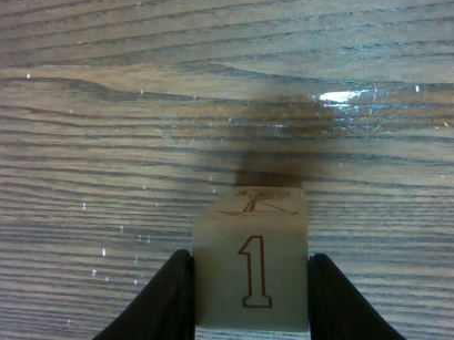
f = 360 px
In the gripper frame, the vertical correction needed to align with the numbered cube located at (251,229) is 16 millimetres up.
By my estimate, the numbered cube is 86 millimetres from the camera.
